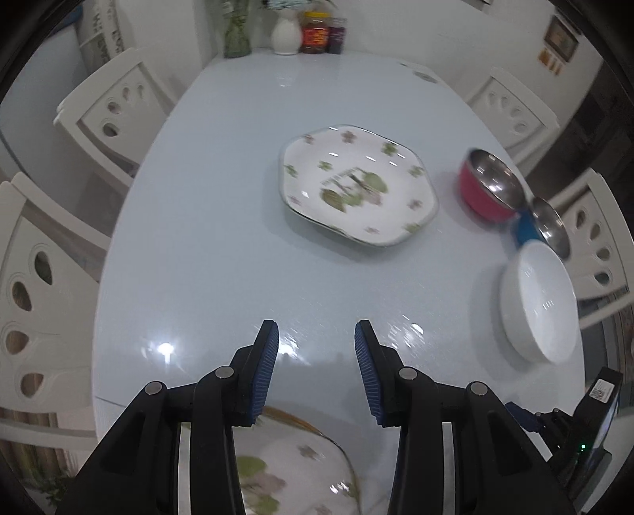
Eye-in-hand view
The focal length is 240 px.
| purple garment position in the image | Not in this picture |
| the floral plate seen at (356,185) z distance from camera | 287mm |
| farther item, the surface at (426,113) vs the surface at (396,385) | The surface at (426,113) |
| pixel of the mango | No mango visible |
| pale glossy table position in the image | (222,197) |
